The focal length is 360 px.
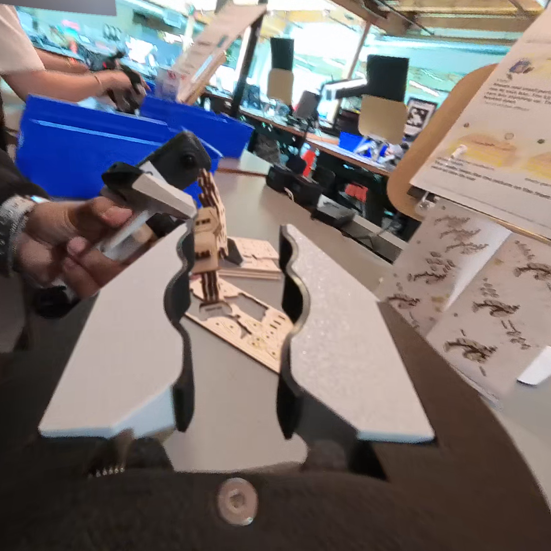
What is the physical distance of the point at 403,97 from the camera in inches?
77.14

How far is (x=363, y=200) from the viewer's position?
8.435 ft

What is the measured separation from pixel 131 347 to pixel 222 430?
0.198 m

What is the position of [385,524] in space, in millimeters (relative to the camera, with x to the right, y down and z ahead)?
(14, 33, 52)

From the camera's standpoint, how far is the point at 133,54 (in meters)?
4.415

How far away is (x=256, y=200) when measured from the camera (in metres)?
0.772

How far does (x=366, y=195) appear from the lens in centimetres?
255.7

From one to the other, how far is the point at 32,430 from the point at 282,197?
840 mm

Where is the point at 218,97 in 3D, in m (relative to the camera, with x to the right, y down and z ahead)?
(-0.673, -2.075, 3.941)

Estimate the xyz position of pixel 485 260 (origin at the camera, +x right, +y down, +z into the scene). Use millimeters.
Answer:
(231, -19, 427)

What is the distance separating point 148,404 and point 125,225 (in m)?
0.176

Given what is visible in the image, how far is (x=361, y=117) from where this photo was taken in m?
2.231

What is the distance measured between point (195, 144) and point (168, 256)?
251 millimetres

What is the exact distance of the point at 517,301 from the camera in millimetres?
399

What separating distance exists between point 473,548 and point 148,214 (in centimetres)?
20.8

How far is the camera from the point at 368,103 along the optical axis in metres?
2.160

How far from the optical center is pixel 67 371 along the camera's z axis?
0.230 feet

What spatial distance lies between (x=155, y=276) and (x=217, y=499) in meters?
0.062
